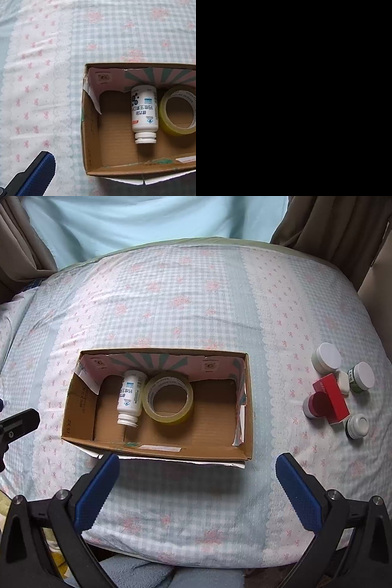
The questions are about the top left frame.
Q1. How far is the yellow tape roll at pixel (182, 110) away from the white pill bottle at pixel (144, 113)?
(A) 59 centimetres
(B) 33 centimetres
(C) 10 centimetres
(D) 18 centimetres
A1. C

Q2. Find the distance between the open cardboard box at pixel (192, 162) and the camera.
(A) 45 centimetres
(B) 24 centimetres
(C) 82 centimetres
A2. B

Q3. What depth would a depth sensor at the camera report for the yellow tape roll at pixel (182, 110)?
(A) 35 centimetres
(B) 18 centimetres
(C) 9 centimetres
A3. A

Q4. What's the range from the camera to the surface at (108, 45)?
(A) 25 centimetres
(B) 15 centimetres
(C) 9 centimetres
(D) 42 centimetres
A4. D

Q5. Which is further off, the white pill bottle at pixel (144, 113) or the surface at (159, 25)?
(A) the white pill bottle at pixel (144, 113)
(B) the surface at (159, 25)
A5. B

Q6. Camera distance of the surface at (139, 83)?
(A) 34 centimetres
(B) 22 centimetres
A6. A

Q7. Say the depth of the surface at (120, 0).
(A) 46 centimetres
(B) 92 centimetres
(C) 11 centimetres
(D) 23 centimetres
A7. A

